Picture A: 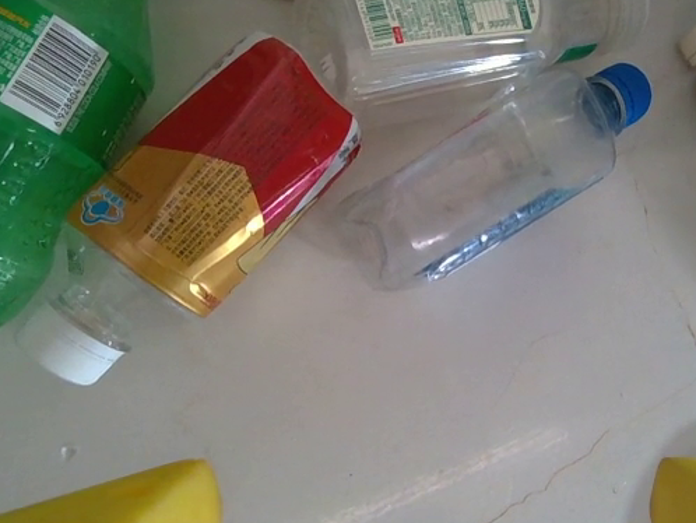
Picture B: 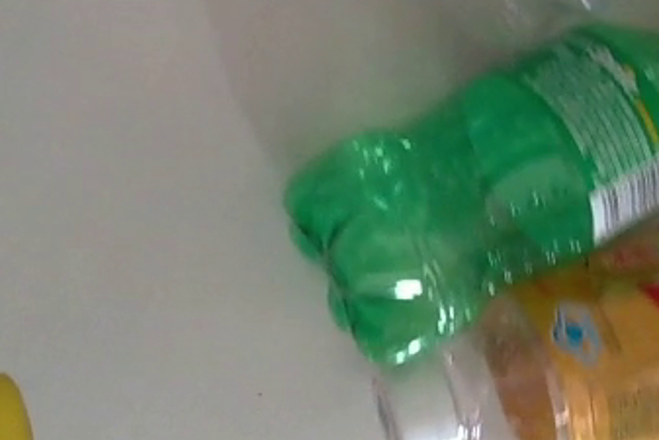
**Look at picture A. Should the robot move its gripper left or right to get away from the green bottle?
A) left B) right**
B

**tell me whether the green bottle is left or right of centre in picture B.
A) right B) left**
A

